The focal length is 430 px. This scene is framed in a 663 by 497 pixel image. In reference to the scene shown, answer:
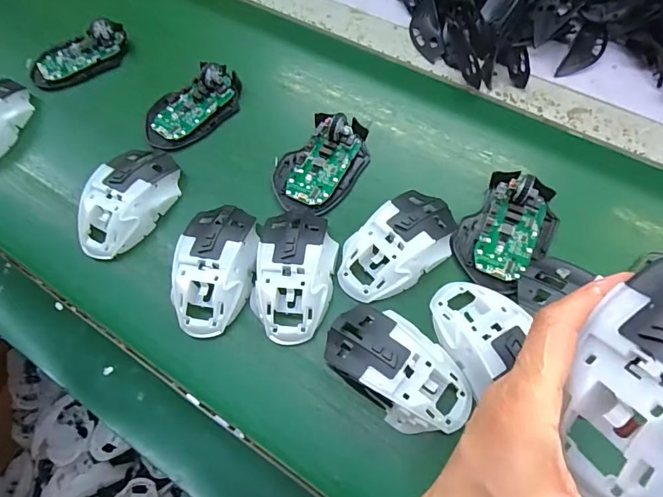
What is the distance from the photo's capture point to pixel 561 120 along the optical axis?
0.44m

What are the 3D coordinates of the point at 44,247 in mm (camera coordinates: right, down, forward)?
(-267, -1, 403)

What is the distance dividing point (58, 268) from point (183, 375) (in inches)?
6.23

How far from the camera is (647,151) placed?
419mm

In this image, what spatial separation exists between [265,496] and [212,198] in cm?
26.0

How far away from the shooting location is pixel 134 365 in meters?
0.35

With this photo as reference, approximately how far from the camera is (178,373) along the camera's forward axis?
358mm

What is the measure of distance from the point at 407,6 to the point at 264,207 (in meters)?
0.32

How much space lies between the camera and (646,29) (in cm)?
44.8

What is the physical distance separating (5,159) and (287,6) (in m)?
0.37

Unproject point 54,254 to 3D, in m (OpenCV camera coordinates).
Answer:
(-0.255, 0.006, 0.399)

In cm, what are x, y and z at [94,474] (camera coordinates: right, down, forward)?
(-35.0, 33.4, 63.8)

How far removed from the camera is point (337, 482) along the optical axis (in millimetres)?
315

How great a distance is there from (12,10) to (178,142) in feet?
1.25

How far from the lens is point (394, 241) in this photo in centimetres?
35.5

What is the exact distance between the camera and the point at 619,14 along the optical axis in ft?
1.50

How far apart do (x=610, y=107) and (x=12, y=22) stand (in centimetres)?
73.8

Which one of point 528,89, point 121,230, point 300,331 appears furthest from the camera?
point 528,89

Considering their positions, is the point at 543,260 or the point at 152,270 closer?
the point at 543,260

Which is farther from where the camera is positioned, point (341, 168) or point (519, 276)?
point (341, 168)

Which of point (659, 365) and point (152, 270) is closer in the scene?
point (659, 365)

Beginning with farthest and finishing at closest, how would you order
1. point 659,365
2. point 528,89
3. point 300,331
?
point 528,89, point 300,331, point 659,365

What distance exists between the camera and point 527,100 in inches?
17.90
